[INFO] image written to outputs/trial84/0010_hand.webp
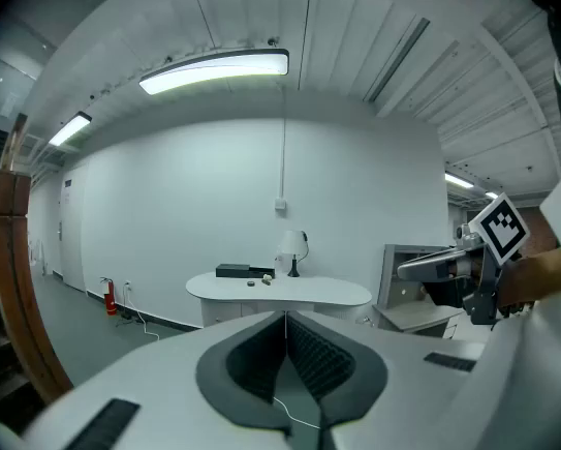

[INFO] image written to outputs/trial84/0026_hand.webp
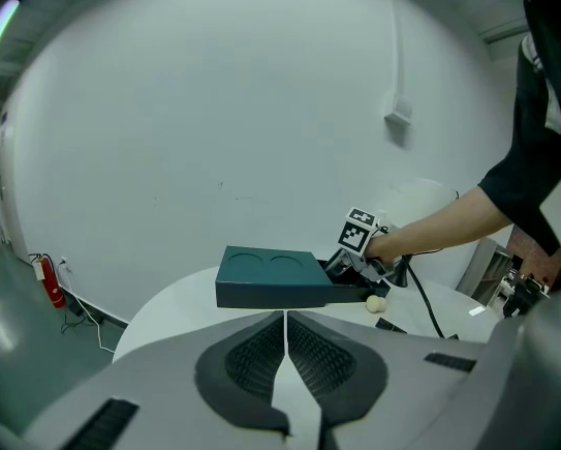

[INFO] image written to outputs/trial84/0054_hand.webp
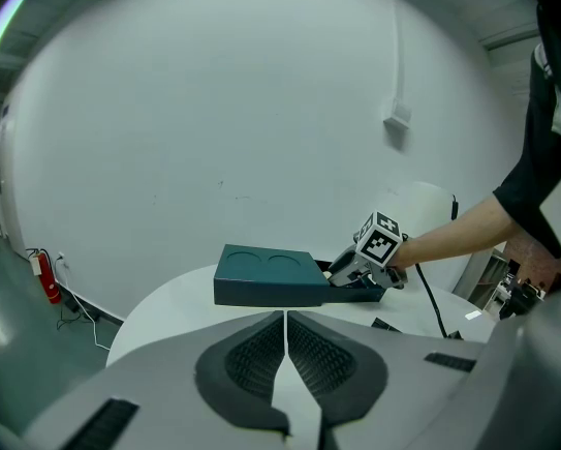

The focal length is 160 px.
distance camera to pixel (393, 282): 0.28 m
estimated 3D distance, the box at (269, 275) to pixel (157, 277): 0.57 m
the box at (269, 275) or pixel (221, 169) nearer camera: the box at (269, 275)
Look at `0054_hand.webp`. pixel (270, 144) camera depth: 0.44 m
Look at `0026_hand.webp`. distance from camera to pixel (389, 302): 0.37 m
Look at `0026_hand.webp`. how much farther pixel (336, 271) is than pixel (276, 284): 0.07 m
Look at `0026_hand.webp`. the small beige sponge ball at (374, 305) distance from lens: 0.32 m
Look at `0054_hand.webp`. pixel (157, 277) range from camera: 0.55 m
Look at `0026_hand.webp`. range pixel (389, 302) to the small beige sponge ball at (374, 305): 0.10 m
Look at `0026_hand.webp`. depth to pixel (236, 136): 0.43 m
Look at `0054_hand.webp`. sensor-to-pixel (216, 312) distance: 0.27 m
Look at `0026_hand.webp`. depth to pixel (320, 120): 0.42 m
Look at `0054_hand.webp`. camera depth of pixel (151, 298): 0.26 m
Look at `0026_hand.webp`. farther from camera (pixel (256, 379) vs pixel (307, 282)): pixel (307, 282)
